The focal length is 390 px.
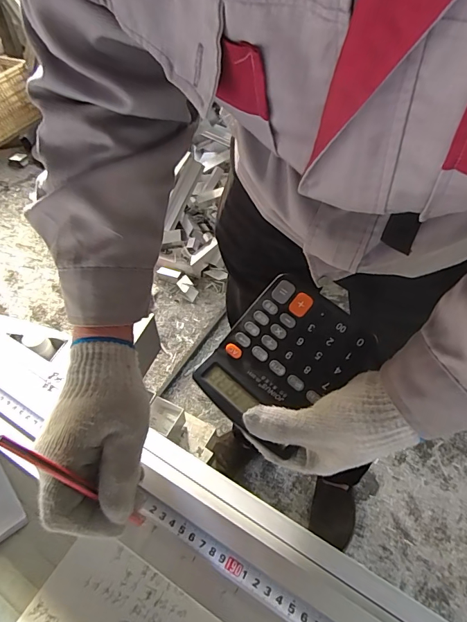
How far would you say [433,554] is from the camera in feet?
2.938

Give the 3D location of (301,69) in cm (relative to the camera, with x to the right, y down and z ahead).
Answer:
(3.6, -12.6, 20.2)

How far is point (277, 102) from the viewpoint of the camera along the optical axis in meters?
0.221

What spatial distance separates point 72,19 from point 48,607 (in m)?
0.458

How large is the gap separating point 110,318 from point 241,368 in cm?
13.0

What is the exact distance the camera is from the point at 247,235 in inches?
23.00

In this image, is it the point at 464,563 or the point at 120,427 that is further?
the point at 464,563

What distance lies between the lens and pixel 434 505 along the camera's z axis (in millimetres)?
966

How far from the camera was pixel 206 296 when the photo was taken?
140.6cm

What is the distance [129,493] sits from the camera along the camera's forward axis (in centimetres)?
28.4

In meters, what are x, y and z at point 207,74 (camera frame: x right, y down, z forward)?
(-0.015, -0.135, 0.221)

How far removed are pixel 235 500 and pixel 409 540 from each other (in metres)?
0.741

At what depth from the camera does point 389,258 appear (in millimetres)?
384

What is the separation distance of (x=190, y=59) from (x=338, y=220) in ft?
0.668

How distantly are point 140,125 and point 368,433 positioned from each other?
0.314m

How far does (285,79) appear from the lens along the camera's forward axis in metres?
0.207

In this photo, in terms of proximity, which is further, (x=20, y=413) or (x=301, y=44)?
(x=20, y=413)

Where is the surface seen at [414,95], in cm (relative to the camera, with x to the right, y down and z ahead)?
(8.6, -10.2, 18.3)

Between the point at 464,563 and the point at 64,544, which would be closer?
the point at 64,544

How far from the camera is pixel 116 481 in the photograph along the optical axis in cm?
27.8

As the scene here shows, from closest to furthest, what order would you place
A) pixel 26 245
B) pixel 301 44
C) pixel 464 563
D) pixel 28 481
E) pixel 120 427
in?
pixel 301 44 < pixel 120 427 < pixel 28 481 < pixel 464 563 < pixel 26 245

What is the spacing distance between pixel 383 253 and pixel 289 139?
181mm

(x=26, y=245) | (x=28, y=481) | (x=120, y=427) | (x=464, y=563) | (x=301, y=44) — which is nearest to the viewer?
(x=301, y=44)
